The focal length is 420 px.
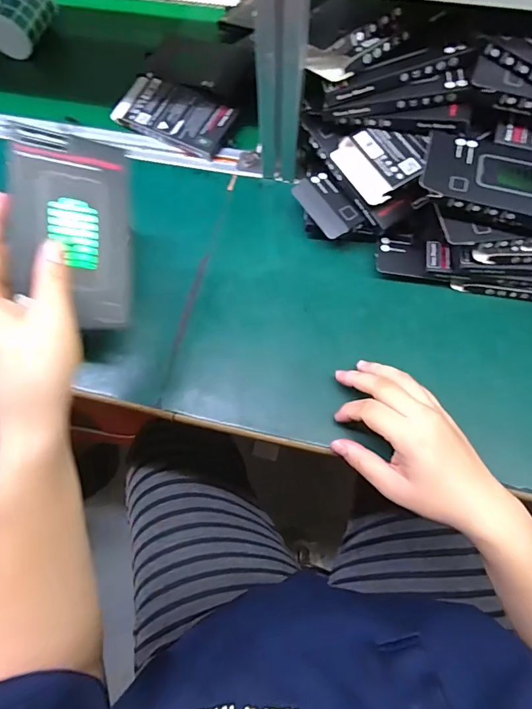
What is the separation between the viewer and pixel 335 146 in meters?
0.42

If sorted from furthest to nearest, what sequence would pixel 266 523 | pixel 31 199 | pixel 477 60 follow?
1. pixel 266 523
2. pixel 477 60
3. pixel 31 199

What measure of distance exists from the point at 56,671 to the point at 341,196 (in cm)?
45.4

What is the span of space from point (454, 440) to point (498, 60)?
328mm

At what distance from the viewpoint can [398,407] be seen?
33.9cm

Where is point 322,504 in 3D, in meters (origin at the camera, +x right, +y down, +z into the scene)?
(0.130, 0.336, 0.980)

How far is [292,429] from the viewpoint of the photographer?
15.01 inches

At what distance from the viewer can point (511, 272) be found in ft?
1.31

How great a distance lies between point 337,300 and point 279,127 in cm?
19.1

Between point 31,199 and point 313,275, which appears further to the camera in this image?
point 313,275

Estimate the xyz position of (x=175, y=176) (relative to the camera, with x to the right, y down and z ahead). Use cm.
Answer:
(-10.8, -21.7, 49.7)

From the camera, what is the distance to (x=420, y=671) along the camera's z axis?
0.24 m

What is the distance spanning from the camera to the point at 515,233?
0.37 meters

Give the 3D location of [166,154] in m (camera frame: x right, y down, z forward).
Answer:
(-0.121, -0.247, 0.501)

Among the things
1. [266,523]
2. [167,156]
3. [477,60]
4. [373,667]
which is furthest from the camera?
[266,523]

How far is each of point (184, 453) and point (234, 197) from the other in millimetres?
354

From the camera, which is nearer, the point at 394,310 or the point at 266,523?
the point at 394,310

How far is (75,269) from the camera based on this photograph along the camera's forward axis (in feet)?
0.93

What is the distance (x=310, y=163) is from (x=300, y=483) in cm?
73.0

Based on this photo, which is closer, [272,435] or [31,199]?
[31,199]

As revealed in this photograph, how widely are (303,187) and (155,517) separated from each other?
17.58 inches

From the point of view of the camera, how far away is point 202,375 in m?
0.40

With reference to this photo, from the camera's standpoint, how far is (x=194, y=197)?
49.0 cm
